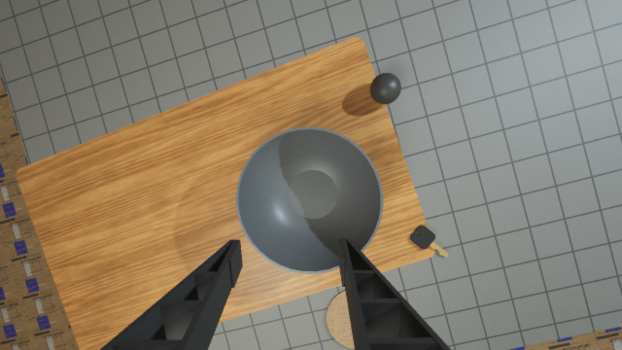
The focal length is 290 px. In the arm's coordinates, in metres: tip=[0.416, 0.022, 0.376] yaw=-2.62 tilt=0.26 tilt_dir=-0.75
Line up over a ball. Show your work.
Ball: pixel (385, 88)
Going straight down, the gripper lands at: (322, 188)
Error right in the image ≈ 0.081 m
Error up in the image ≈ 0.127 m
Image right, in the arm's axes = (cos(yaw), sin(yaw)) = (cos(-2.62), sin(-2.62)) = (-0.867, -0.498)
Image up, in the arm's axes = (-sin(yaw), cos(yaw)) = (0.498, -0.867)
Move = error right * image right + error up * image up = 0.081 * (-0.867, -0.498) + 0.127 * (0.498, -0.867) = (-0.007, -0.150) m
Target = tip + move = (0.416, 0.022) + (-0.007, -0.150) = (0.409, -0.128) m
Distance to move = sqrt((-0.007)^2 + (-0.150)^2) = 0.150 m
Lined up before the move (within 0.02 m)? 0.150 >= 0.02, so no
